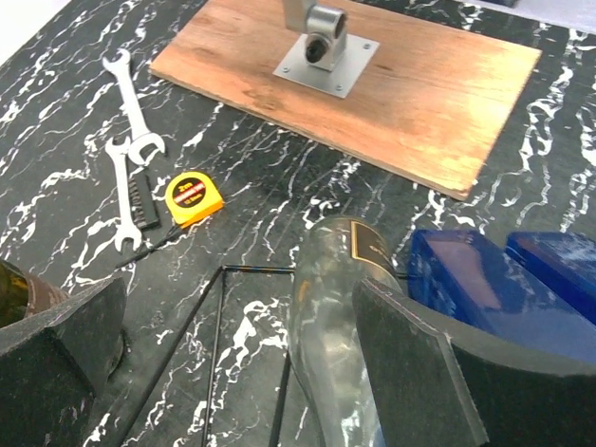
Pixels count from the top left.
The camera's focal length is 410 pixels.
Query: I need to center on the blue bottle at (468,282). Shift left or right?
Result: right
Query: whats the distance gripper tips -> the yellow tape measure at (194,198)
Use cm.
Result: 31.6 cm
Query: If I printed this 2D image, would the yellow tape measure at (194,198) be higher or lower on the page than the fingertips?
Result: higher
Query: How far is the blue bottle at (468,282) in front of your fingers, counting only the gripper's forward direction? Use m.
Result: 0.058 m
